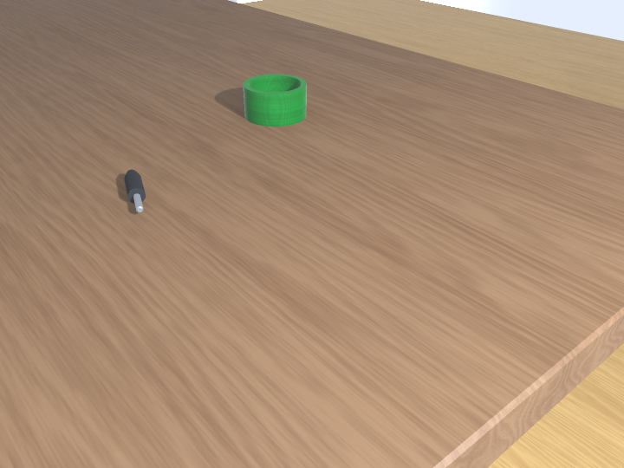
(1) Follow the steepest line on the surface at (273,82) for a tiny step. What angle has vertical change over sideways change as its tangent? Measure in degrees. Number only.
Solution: 90
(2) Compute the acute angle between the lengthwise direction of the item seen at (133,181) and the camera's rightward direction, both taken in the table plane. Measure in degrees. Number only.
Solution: 70
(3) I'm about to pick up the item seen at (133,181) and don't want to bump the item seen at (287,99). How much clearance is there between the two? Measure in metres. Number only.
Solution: 0.12
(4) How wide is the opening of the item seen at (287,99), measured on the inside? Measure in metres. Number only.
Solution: 0.04
